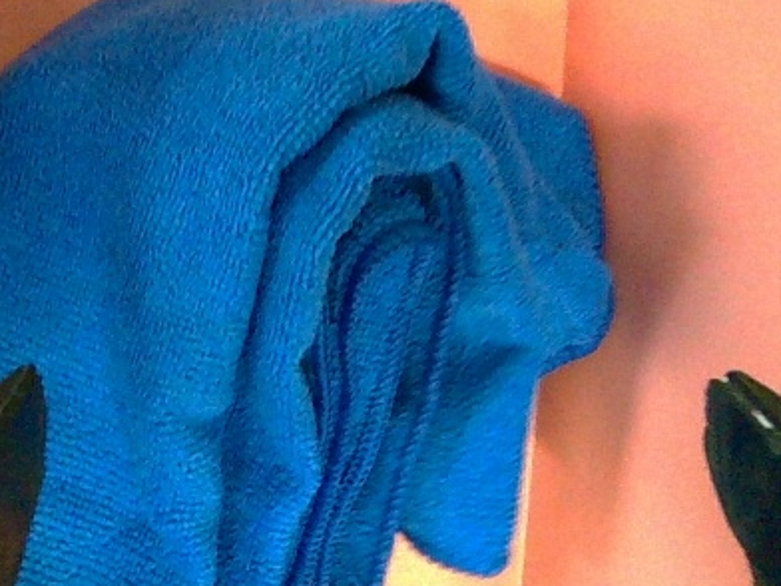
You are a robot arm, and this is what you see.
Along the gripper's pointing direction, how far is the fingertip plane from the bin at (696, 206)?
~10.3 cm

Along the gripper's pointing direction, how far is the fingertip plane from the towel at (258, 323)?
~5.9 cm

Lateral shift needed to align the end effector with the towel?
1.7 cm left

